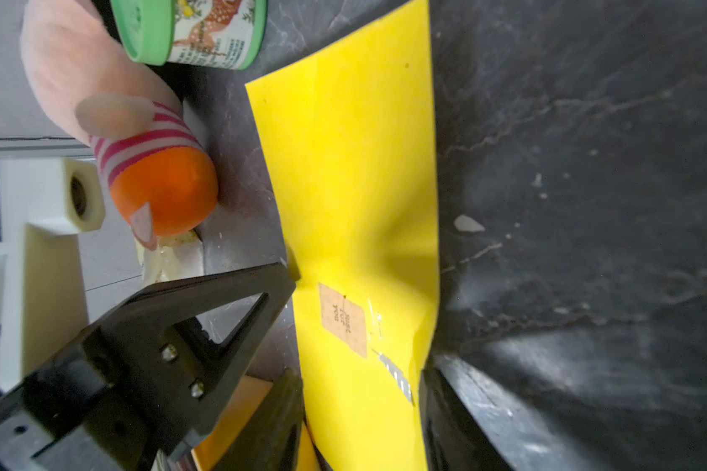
The green-lidded jar appears at a camera distance of 4.7 inches.
Aligning the fingers with the green-lidded jar, as seen in the wrist camera, takes a vertical move of 4.2 inches up.
To grasp the green-lidded jar, the jaws have to slide left.
